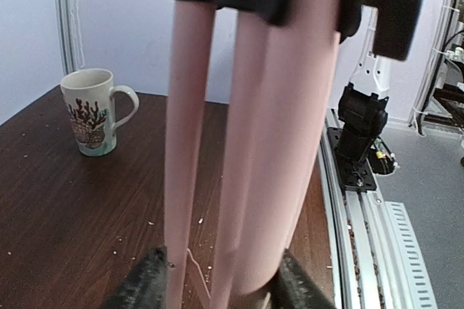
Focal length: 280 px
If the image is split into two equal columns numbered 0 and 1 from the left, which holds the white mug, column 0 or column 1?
column 0
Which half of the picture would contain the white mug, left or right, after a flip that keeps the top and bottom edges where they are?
right
